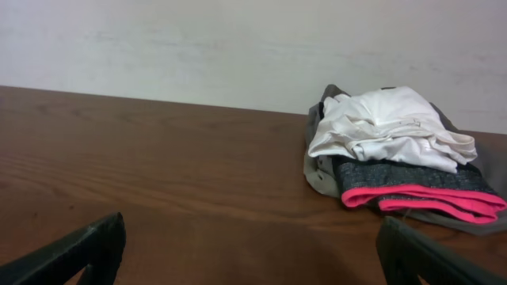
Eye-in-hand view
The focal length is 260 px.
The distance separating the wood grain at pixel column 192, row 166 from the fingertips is 0.331 m.
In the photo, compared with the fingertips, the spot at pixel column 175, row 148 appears higher.
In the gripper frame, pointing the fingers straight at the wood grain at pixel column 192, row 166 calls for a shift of 0.095 m to the left and 0.137 m down.
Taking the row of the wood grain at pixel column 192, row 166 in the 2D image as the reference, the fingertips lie below it.
